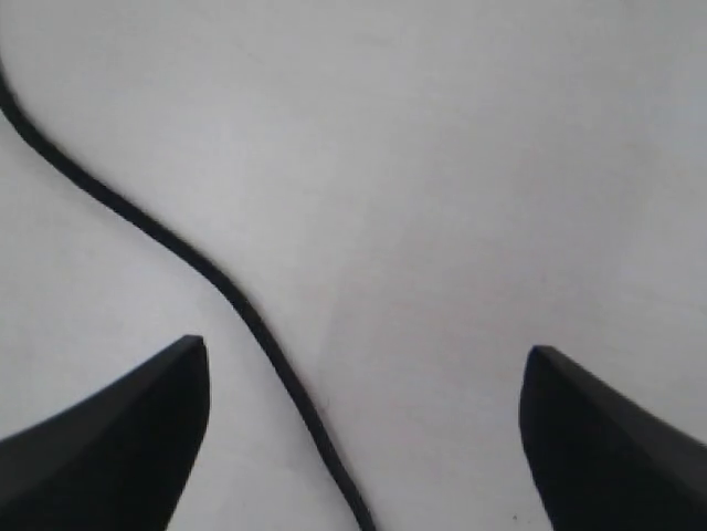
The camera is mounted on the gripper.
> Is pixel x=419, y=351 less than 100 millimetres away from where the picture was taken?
no
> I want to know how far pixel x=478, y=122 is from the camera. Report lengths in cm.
24.5 centimetres
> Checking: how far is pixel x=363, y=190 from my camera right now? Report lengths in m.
0.243 metres
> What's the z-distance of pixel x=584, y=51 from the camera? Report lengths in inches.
9.7 inches
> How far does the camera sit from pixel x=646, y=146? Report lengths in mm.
248 millimetres
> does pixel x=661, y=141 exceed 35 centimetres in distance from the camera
no
